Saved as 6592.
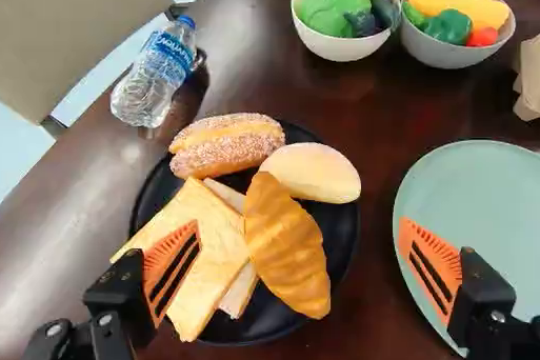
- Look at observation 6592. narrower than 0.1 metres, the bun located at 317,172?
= Yes
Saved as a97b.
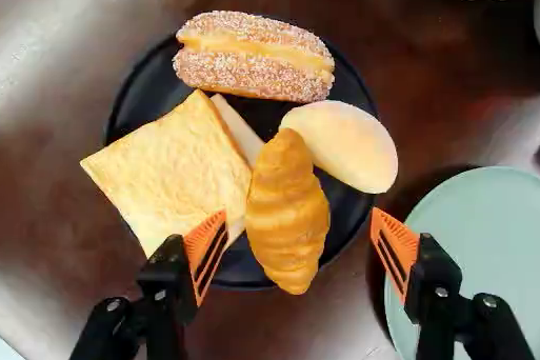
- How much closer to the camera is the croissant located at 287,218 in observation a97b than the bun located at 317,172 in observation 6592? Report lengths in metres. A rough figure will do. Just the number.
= 0.08
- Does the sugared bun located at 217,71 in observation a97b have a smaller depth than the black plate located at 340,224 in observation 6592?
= Yes
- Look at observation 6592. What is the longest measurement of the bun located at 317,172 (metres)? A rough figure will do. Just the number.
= 0.11
